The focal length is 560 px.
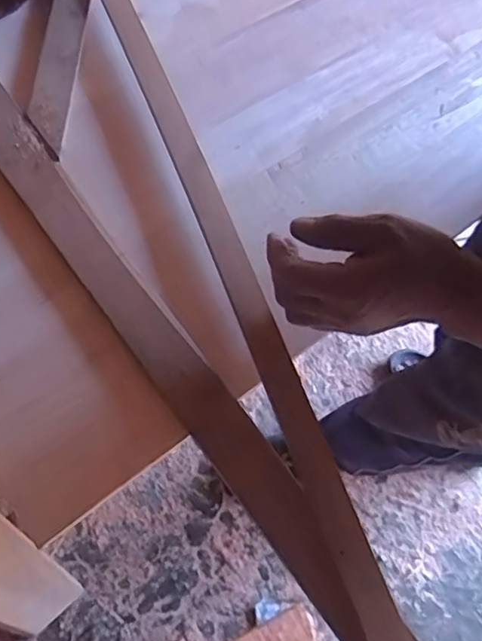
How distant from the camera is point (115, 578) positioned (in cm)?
104.1

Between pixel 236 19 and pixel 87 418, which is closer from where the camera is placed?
pixel 87 418

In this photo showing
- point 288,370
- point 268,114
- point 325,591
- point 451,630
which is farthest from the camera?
point 451,630

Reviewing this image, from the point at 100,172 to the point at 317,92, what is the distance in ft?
0.795

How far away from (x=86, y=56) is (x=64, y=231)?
195mm

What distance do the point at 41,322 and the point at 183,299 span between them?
0.117 m

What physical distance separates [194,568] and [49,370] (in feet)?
2.572

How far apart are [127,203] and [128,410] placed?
0.182 meters

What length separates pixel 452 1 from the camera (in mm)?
657

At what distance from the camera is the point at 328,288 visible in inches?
14.83

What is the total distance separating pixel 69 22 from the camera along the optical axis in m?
0.534

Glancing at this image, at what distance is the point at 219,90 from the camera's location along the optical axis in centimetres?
54.8

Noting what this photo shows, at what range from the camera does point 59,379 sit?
42.2 cm

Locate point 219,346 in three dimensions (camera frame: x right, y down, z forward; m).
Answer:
(-0.019, 0.021, 0.452)

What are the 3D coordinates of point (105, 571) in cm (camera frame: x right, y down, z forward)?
(-25.5, 46.5, 104.1)

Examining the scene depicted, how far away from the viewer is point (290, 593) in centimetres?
107.9

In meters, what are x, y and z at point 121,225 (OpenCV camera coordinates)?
(-0.104, -0.083, 0.470)

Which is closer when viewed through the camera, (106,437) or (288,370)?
(106,437)

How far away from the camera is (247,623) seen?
105.1 cm

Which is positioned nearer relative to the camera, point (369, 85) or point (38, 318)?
point (38, 318)

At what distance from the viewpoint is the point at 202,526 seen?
110.7 centimetres

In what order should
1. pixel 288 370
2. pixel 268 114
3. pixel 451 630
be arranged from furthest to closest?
pixel 451 630
pixel 268 114
pixel 288 370

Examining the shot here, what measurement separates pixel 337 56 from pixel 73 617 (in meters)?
0.997
